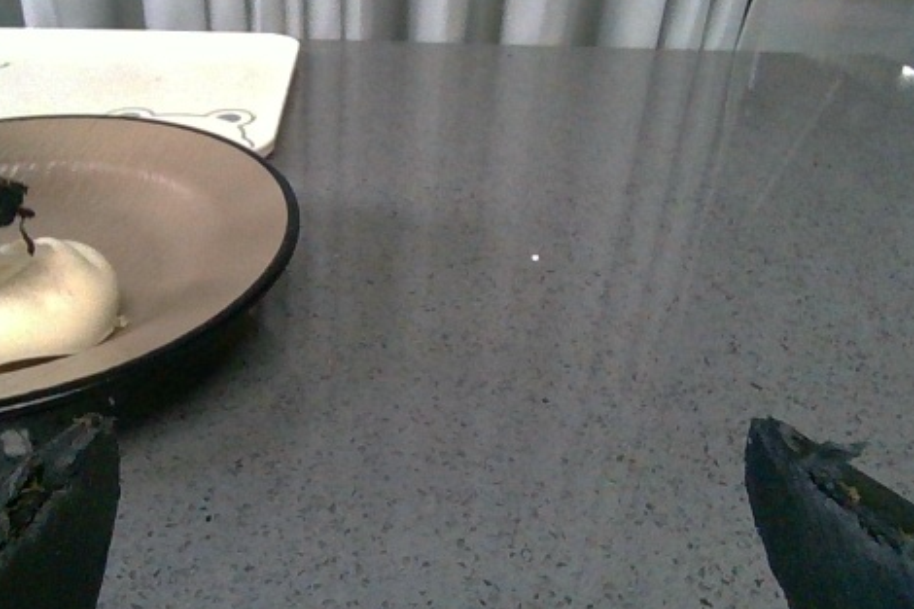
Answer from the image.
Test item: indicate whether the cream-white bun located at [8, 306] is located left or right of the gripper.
Left.

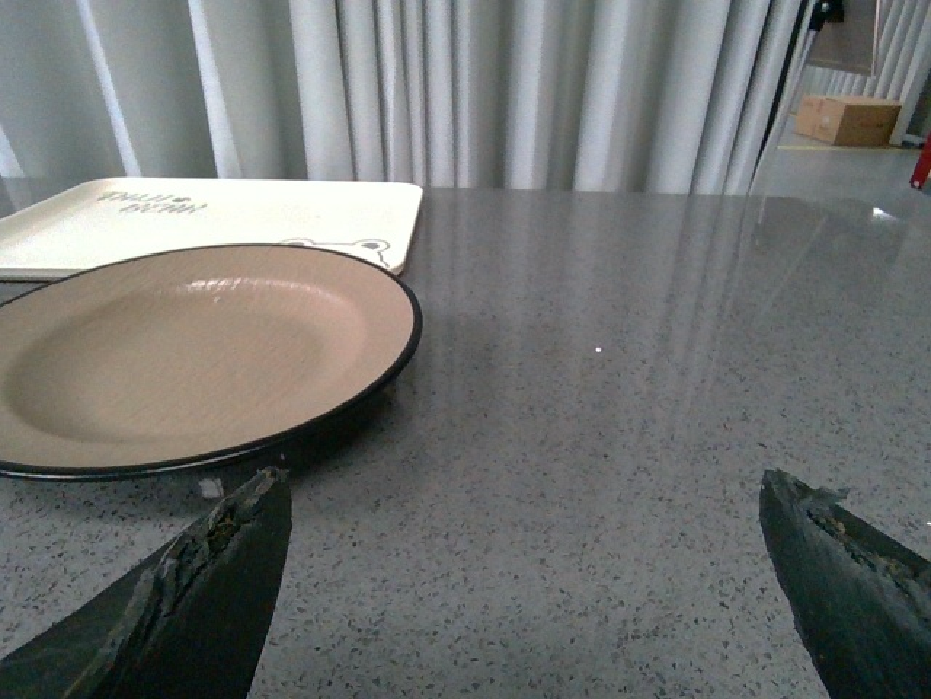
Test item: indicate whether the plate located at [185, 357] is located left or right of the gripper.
Left.

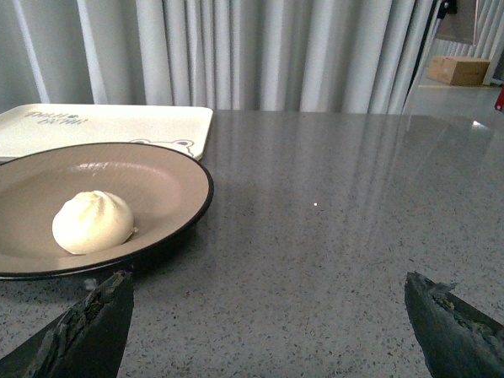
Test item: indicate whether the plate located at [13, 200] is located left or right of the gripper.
Left.

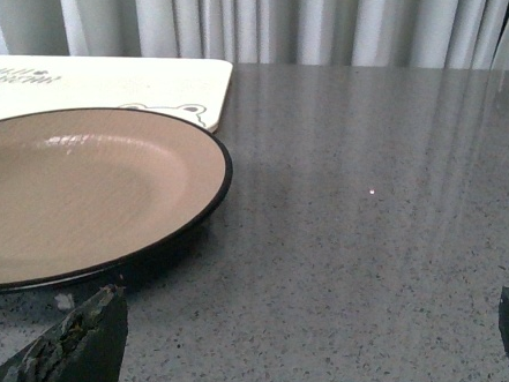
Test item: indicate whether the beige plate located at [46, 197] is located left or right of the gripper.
Left.

